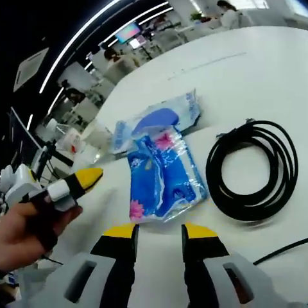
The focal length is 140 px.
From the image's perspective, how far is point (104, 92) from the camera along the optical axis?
2995 mm

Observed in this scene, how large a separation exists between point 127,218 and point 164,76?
0.48 meters

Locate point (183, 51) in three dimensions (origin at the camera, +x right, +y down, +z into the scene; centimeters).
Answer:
(15.3, -55.6, 56.8)

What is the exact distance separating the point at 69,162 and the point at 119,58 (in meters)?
1.64

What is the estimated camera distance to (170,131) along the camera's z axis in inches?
8.48

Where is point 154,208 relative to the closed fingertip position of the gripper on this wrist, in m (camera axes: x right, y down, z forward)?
(-0.013, 0.003, 0.024)

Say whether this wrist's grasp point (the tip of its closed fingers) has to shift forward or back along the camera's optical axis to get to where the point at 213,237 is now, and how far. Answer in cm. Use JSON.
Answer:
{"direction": "back", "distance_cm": 4.9}

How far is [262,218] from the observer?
0.09 meters

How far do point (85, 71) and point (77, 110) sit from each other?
1.53 metres

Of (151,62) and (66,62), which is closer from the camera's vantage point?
(151,62)

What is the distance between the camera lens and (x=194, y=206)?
14.9 centimetres

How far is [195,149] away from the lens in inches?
7.64

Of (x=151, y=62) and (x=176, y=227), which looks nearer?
(x=176, y=227)

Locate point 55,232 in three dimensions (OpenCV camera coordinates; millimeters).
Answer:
(-150, 115, 136)

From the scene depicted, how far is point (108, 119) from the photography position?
0.52m

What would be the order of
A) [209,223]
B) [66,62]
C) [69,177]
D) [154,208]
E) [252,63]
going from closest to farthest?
[209,223]
[154,208]
[69,177]
[252,63]
[66,62]

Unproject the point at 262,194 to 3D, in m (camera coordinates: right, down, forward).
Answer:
(0.113, 0.040, 0.103)

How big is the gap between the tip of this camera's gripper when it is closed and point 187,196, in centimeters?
3.7

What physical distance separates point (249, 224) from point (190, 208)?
0.07 m

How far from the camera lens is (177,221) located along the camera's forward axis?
0.15 meters

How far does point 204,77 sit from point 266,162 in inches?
10.67

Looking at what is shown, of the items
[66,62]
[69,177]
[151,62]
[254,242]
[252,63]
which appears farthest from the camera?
[66,62]

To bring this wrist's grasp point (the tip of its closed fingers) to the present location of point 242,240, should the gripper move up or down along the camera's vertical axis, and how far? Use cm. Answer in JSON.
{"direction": "down", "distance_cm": 2.6}

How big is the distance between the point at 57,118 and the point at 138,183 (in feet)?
17.70

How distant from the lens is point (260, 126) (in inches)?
5.80

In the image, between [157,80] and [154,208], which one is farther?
[157,80]

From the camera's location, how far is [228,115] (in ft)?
0.63
